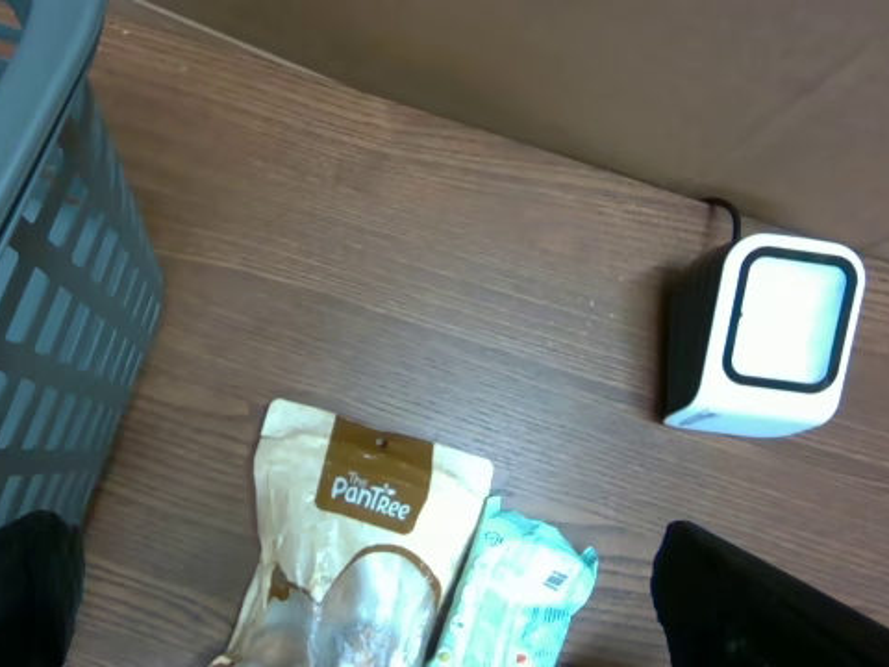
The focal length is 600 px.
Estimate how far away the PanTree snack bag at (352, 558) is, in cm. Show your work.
Physical span: about 12.3 cm
Opposite edges: (259, 535), (451, 583)
Span in the image = sqrt((451 - 259)^2 + (583 - 535)^2) = 198 px
Distance = focal length * physical span / span in the image = 600 * 12.3 / 198 = 37.3 cm
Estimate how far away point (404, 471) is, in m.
0.381
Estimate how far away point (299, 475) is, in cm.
36.8
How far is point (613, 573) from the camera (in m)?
0.398
